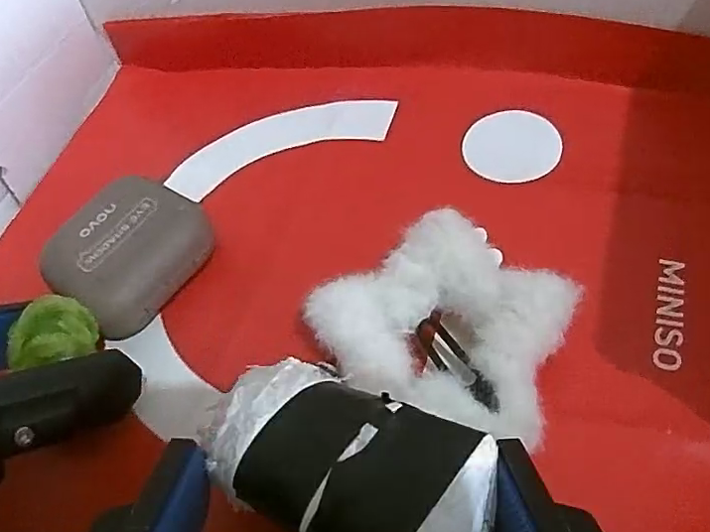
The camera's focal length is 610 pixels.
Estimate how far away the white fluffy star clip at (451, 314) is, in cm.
15.0
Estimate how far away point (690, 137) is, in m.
0.170
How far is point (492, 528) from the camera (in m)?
0.102
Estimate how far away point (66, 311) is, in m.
0.154
